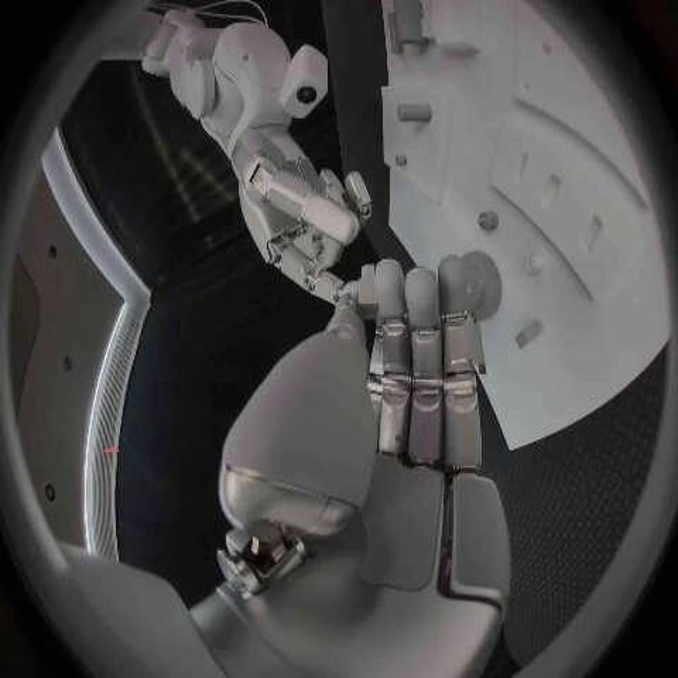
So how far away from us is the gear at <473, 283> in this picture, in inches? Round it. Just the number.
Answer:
7
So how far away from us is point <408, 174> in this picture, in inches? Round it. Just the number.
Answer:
9
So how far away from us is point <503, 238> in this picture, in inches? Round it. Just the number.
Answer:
5
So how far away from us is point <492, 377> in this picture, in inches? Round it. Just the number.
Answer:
8
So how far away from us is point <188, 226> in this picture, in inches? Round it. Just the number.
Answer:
45
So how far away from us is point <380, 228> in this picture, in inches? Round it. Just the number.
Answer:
18
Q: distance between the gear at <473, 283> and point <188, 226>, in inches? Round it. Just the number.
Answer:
70
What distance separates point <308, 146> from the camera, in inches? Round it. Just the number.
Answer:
38
